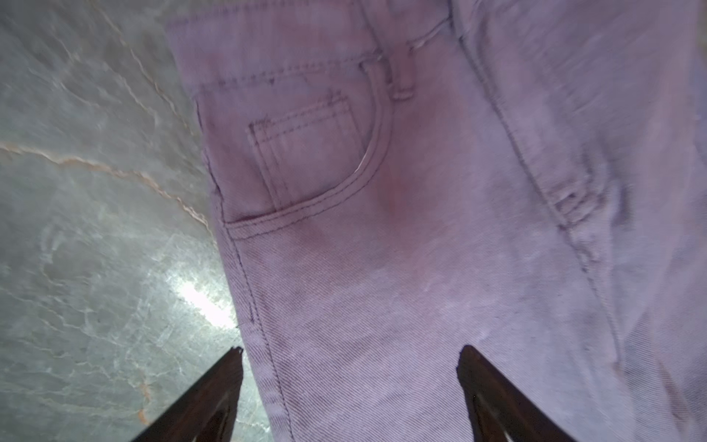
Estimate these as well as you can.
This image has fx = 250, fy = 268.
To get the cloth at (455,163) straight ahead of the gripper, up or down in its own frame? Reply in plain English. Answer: To aim directly at the cloth at (455,163), the end effector must shift, in its own frame, up.
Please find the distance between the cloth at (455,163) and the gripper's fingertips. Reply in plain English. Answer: The separation between the fingertips and the cloth at (455,163) measures 0.122 m.
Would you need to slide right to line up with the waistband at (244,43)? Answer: No.
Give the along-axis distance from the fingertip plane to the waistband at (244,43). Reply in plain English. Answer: For the fingertips to be even with the waistband at (244,43), the arm must advance 0.097 m.
